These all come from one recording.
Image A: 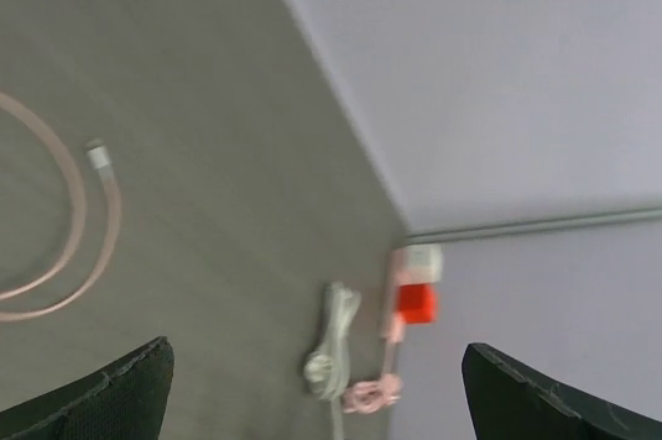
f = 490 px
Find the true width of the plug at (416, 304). 77 millimeters.
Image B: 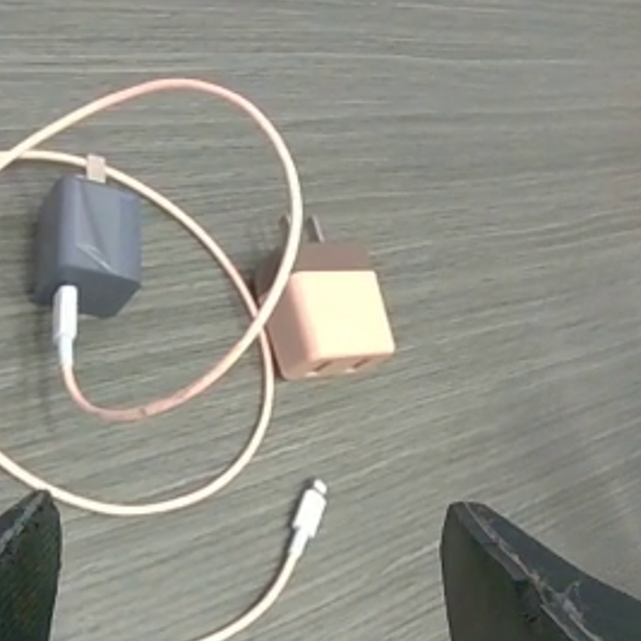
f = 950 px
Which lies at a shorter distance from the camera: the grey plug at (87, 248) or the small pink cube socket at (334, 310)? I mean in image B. The grey plug.
